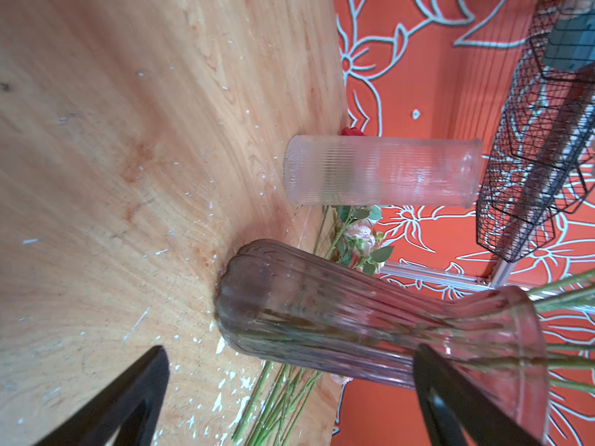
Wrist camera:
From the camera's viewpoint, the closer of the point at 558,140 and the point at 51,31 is the point at 51,31.
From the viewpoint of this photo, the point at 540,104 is 44 cm away.
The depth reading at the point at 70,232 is 12 cm.
